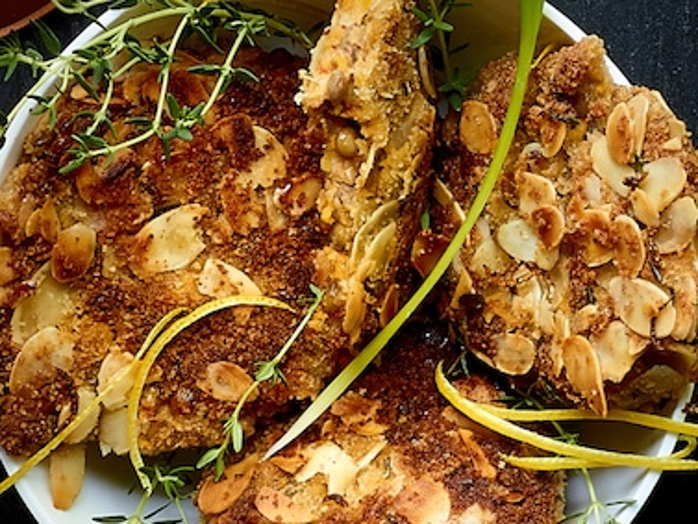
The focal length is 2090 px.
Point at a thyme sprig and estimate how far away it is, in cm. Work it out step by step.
Position in the image: (260, 378)
Endpoints: (204, 467), (321, 289)
Size in the image = sqrt((321 - 204)**2 + (467 - 289)**2) = 213 px
True size ~ 3.9 cm
Depth = focal length * true size / size in the image = 2090 * 3.9 / 213 = 38.3 cm
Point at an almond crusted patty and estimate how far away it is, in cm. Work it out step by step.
Position in the image: (580, 237)
Endpoints: (535, 67), (628, 408)
Size in the image = sqrt((628 - 535)**2 + (408 - 67)**2) = 353 px
True size ~ 6.4 cm
Depth = focal length * true size / size in the image = 2090 * 6.4 / 353 = 37.9 cm
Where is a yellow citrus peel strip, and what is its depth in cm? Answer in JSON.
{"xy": [141, 367], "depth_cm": 38.8}
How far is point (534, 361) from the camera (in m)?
0.386
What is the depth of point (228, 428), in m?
0.386
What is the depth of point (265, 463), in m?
0.395
